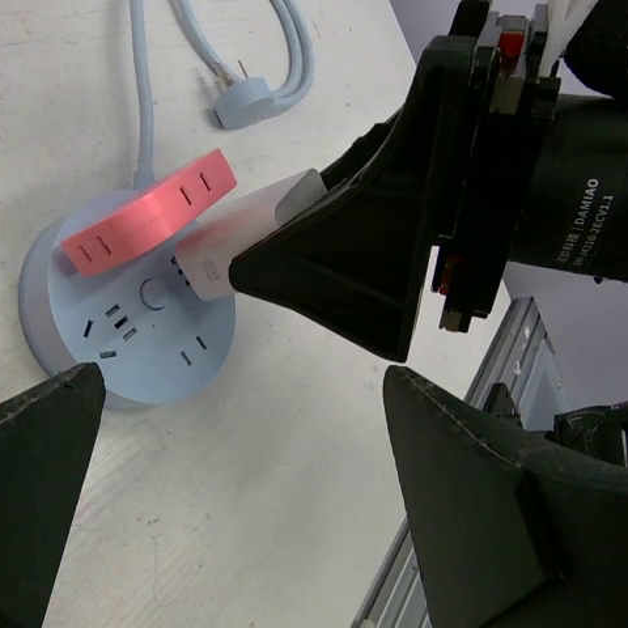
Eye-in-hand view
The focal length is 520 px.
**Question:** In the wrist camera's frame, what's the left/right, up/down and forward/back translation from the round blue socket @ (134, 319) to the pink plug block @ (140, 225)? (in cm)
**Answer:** 1.5 right, 3.2 up, 5.2 back

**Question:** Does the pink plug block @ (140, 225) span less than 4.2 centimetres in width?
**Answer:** Yep

